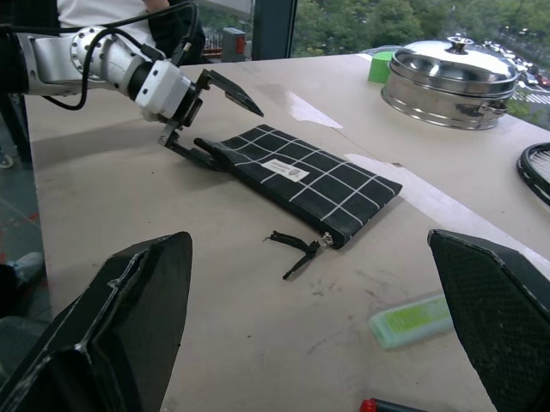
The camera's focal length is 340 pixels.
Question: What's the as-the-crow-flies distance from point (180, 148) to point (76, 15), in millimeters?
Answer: 810 millimeters

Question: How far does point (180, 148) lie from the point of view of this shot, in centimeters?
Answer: 37.2 centimeters

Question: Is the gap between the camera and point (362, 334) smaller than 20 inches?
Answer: yes

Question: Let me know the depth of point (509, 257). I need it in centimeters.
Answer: 7.0 centimeters

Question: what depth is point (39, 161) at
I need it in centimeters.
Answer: 37.1 centimeters

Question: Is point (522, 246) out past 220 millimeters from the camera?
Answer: yes

